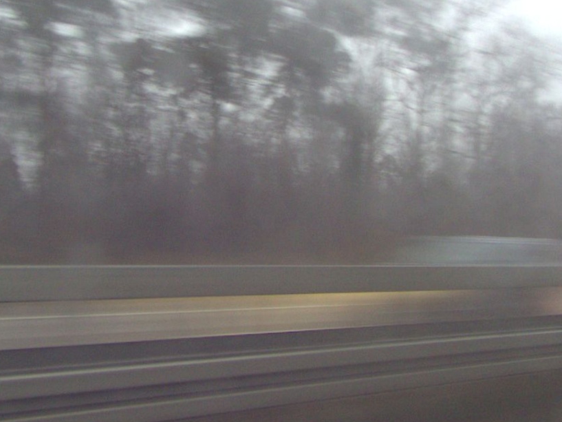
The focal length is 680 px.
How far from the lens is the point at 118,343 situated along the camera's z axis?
4.33 meters

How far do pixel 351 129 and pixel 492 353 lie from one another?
34485 mm

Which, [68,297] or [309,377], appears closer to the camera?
[68,297]

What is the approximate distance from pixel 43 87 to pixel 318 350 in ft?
98.4

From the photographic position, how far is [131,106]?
52.3 meters

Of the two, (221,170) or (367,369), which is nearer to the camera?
(367,369)

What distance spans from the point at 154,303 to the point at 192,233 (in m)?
32.8

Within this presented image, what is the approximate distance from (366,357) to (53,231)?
2842 cm

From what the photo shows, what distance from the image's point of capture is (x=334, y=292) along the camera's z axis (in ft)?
15.9

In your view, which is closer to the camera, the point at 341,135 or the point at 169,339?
the point at 169,339

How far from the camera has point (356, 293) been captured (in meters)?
4.76

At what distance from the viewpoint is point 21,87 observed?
30918mm

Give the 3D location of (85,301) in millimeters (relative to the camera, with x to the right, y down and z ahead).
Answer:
(-1044, 460, 3497)

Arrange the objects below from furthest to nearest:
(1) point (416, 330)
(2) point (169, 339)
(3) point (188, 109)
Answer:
(3) point (188, 109), (1) point (416, 330), (2) point (169, 339)

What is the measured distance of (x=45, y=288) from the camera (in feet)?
11.1

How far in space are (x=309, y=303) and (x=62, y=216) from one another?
27792mm

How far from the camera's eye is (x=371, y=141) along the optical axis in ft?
145

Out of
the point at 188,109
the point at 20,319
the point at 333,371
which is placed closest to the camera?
the point at 20,319

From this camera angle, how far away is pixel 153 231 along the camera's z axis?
3542 centimetres

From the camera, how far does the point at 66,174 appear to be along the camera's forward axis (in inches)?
1285

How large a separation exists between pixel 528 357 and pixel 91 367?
11.7 ft

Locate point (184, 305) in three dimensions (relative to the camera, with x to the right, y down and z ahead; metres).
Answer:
(-0.57, 0.53, 3.92)

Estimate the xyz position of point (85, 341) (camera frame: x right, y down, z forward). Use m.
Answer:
(-1.25, 0.80, 4.19)
